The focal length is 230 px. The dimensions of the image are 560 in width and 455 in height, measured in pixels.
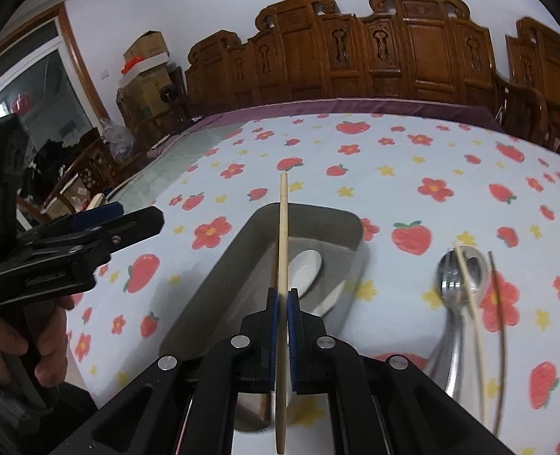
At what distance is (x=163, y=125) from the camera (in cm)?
154.3

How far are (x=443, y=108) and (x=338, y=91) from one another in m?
0.561

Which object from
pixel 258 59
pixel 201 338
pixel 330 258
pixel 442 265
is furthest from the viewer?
pixel 258 59

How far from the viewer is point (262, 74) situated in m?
1.248

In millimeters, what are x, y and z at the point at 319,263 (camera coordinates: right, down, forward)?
(40, 36, 229)

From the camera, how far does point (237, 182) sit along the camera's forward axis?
1.438 feet

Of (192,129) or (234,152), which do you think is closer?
(234,152)

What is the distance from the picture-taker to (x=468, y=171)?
287mm

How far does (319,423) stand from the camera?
13.5 centimetres

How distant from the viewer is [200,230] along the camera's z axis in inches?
14.24

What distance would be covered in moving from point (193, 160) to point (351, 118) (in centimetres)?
44.5

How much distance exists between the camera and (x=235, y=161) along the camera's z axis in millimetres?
514

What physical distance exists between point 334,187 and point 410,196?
0.114 metres

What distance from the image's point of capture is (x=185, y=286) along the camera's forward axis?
28.4 centimetres

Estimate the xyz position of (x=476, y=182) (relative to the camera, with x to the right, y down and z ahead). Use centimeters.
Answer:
(30.9, -7.6, 26.6)

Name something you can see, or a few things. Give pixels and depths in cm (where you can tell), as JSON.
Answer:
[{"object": "pale chopstick", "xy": [283, 248]}, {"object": "dark chopstick", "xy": [501, 313]}, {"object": "grey tray", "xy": [215, 286], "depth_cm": 21.9}]

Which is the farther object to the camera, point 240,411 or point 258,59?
point 258,59

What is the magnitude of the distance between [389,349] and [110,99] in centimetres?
242.4
